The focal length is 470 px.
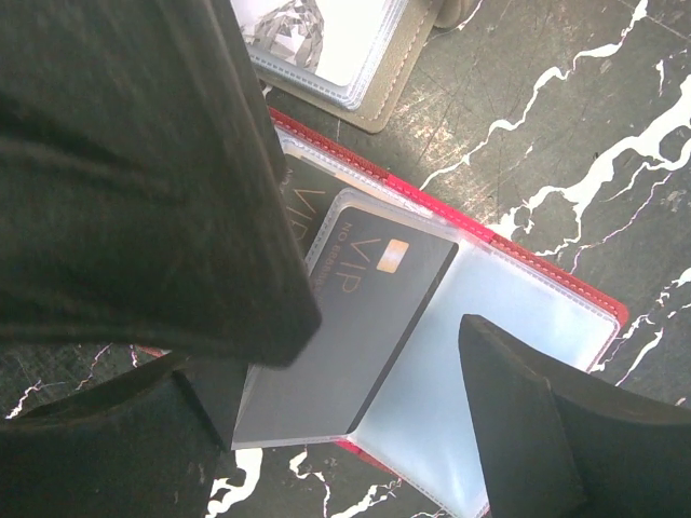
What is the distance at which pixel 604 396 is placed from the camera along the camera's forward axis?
7.7 centimetres

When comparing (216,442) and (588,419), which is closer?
(588,419)

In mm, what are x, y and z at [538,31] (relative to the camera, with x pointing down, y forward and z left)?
(-78, 157, -66)

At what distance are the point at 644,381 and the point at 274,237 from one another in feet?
0.582

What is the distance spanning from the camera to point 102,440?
2.50 inches

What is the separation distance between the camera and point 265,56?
155mm

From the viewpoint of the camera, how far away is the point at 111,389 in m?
0.088

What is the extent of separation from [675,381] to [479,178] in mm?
112

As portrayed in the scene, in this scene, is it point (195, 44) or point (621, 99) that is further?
point (621, 99)

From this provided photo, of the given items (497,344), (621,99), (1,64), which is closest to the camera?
(1,64)

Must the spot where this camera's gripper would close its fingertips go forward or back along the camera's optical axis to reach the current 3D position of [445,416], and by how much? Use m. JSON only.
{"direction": "forward", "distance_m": 0.021}

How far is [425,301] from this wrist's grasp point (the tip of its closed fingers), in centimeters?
3.4

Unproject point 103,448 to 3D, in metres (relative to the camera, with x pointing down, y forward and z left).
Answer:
(0.026, 0.063, 0.033)

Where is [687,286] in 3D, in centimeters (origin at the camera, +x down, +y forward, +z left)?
(1.0, 16.9, -12.8)

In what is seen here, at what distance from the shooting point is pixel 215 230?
0.195 feet

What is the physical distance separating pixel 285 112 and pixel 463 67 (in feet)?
0.212

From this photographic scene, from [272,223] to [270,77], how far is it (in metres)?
0.115

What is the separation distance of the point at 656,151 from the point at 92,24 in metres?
0.179

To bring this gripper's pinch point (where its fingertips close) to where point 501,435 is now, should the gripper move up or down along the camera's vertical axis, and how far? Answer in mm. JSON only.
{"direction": "down", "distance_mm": 21}

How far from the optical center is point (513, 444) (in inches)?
3.86

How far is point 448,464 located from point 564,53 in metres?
0.153

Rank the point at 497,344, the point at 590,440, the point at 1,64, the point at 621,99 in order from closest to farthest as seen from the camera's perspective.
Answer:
the point at 1,64 → the point at 590,440 → the point at 497,344 → the point at 621,99

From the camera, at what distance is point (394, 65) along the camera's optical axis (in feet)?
0.514

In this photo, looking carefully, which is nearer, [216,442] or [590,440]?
[590,440]

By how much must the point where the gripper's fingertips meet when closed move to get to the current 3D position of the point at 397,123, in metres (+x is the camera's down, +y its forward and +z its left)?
(-0.067, 0.017, -0.022)

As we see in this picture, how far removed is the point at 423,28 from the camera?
15.4 cm

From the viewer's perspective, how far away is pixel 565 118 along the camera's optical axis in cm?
16.2
